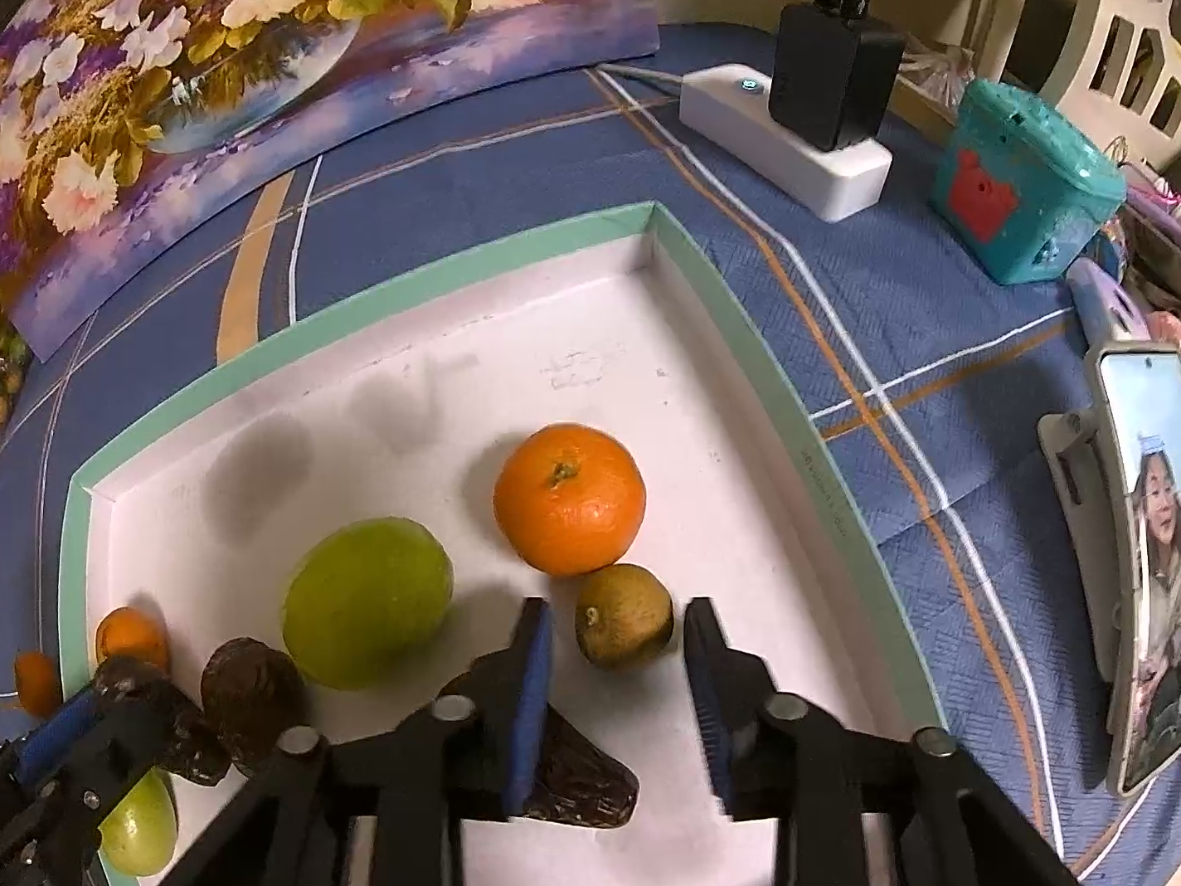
- An instruction says 'move ___ from the small brownish-yellow fruit near (624,615) to reach the green fruit near (366,601)' in the camera's view. Which word would make it wrong, right or left?
[A] right [B] left
- A
- To crop away whatever lies beyond the dark fruit near (583,784), on the side opposite the power strip, which edge of the image would you trim, right or left?
[A] left [B] right
- A
- To widen the gap between the green fruit near (366,601) and the power strip by nudging only the power strip, which side of the power strip do you touch, right or left, in the camera's view?
[A] right [B] left
- B
- In a depth image where larger numbers mean farther from the camera, which would have the larger value, the power strip or the green fruit near (366,601)?
[A] the green fruit [B] the power strip
- B
